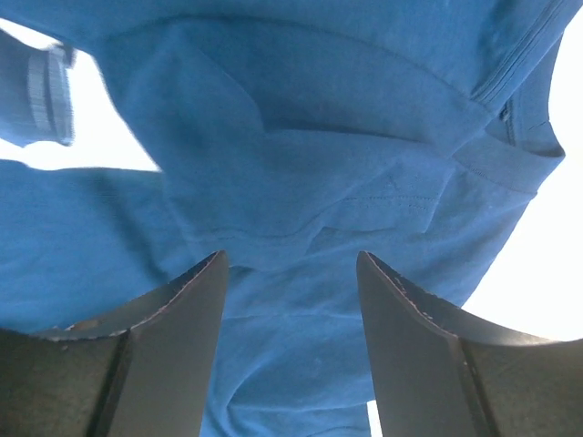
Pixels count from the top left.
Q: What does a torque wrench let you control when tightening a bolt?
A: How much torque is applied
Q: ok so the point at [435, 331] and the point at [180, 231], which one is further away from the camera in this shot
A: The point at [180, 231] is further.
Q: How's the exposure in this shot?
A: The background is bright and washed out, but the fabric folds are still visible.
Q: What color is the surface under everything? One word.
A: White
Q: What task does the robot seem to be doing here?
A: Handling or folding blue fabric
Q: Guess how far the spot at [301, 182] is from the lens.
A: It's about 19.9cm away.
